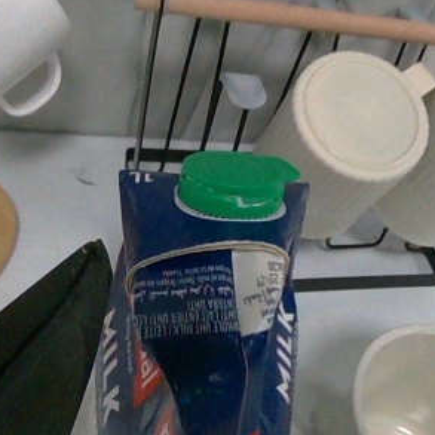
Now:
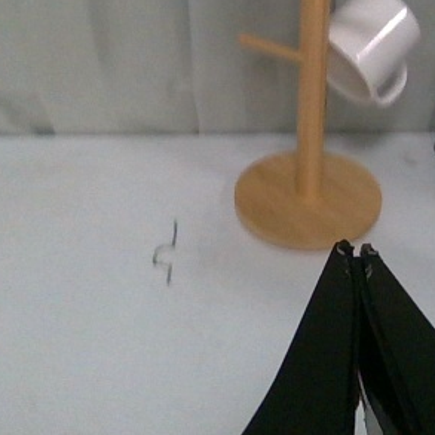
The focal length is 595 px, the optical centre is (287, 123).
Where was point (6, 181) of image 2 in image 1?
out of view
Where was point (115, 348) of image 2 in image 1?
out of view
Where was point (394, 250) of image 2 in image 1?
hidden
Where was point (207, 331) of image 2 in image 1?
out of view
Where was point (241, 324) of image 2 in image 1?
out of view
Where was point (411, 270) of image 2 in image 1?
hidden
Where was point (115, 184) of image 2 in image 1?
out of view
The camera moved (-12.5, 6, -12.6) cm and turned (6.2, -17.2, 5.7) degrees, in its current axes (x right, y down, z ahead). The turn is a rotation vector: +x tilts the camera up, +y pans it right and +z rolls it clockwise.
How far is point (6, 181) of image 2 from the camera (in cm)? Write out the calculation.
Match in image 1: out of view, so can't triangulate
Depth ≈ 53.0 cm
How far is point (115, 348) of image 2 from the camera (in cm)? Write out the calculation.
Match in image 1: out of view, so can't triangulate
Depth ≈ 38.2 cm
